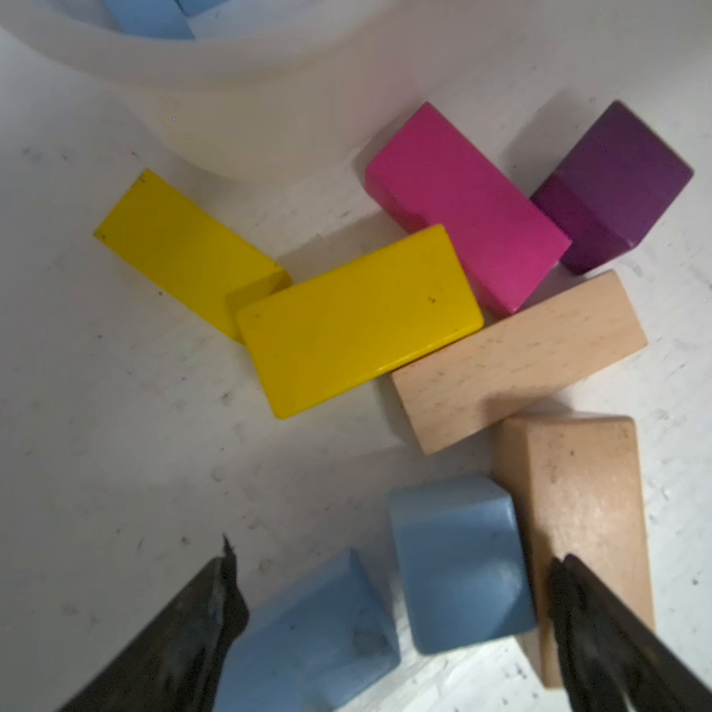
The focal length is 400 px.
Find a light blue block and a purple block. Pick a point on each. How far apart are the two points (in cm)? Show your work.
Light blue block: pixel (469, 604), depth: about 9.5 cm
Purple block: pixel (607, 194), depth: about 10.8 cm
Offset in the image plane: about 10.4 cm
Depth offset = 10.8 - 9.5 = 1.3 cm
Total distance = sqrt(offset in the image plane^2 + depth offset^2) = sqrt(10.4^2 + 1.3^2) = 10.5 cm
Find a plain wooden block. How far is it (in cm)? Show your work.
Location: (532, 354)
Opposite edges: (407, 415), (632, 308)
Size in the image = sqrt((632 - 407)^2 + (415 - 308)^2) = 249 px
True size: about 7.4 cm
Depth = focal length * true size / size in the image = 400 * 7.4 / 249 = 11.9 cm
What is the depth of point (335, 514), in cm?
12.3
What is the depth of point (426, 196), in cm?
11.8
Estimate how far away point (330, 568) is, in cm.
11.6
